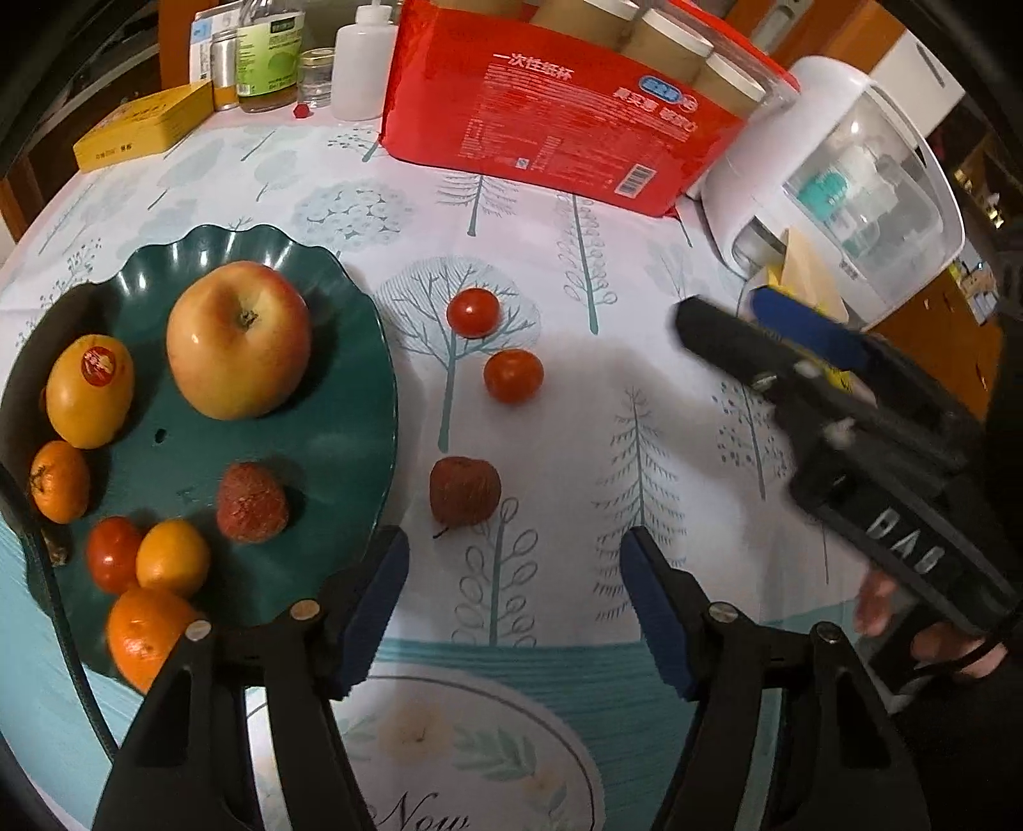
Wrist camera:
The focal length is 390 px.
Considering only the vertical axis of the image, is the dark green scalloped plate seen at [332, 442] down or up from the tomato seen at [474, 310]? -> Down
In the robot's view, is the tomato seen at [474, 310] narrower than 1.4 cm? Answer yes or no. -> No
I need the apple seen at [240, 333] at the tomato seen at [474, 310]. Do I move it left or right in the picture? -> Right
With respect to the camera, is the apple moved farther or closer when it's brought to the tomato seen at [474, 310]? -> Farther
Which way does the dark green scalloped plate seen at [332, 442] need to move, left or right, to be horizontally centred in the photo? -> Right
